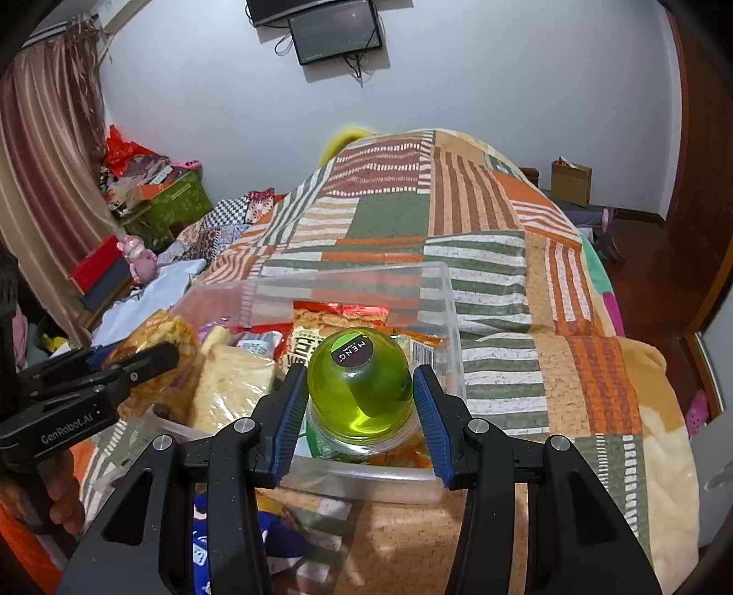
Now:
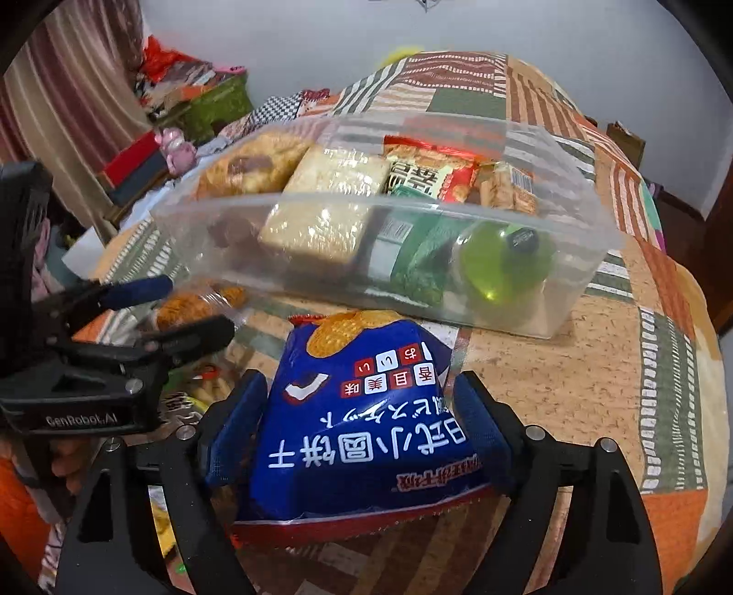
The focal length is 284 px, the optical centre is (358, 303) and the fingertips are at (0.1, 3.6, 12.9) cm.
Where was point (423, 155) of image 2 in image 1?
[326, 323]
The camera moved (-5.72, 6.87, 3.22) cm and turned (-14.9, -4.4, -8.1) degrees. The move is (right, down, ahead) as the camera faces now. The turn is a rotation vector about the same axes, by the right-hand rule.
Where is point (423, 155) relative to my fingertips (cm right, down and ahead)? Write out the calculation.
Match in image 1: (326, 323)
Lens distortion: too large to triangulate
Estimated depth ≈ 19.4 cm
Right of the camera ≈ 5.0 cm
Down from the camera ≈ -11.4 cm
From the fingertips = (right, down, depth) − fingertips = (5.0, -11.4, 19.4) − (0.1, 3.6, 12.9) = (4.9, -15.0, 6.5) cm
If I closed now, would that point be between the fingertips? no
